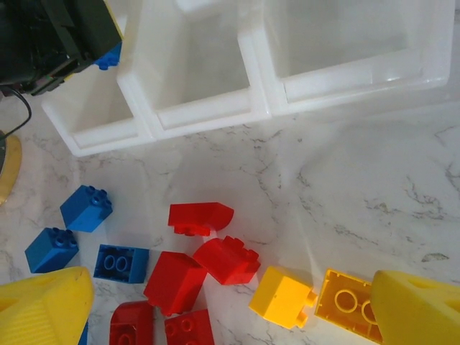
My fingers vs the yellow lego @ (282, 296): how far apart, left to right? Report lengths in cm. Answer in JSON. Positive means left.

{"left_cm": -3.4}

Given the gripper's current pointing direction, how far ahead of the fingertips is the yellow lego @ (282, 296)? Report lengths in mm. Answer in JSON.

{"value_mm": 68}

